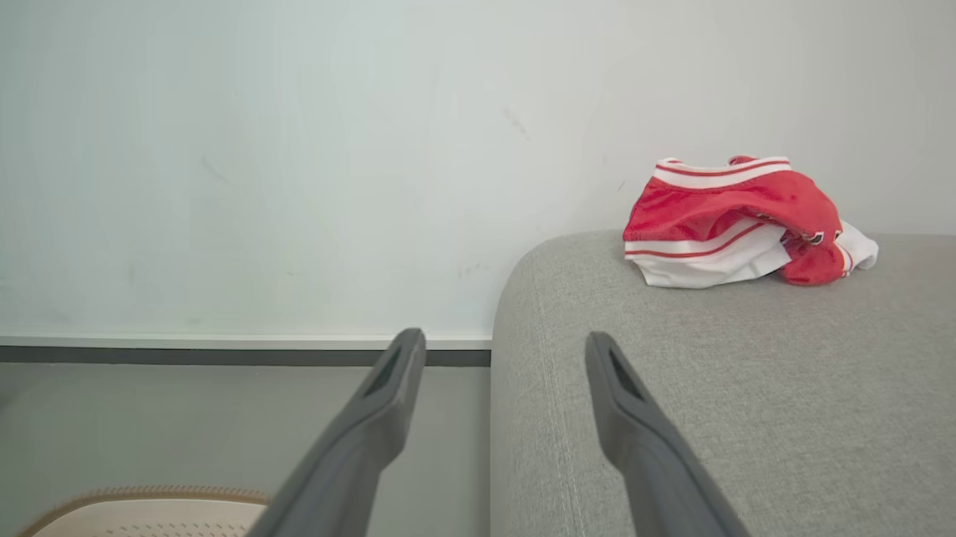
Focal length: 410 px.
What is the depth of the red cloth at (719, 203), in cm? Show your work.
Physical span ~ 15.4 cm
Opposite edges: (646, 185), (839, 233)
Span in the image = sqrt((839 - 646)**2 + (233 - 185)**2) = 199 px
Depth = focal length * physical span / span in the image = 410 * 15.4 / 199 = 31.7 cm
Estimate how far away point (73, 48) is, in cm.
47.0
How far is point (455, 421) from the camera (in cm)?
68.0
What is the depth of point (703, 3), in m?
0.47
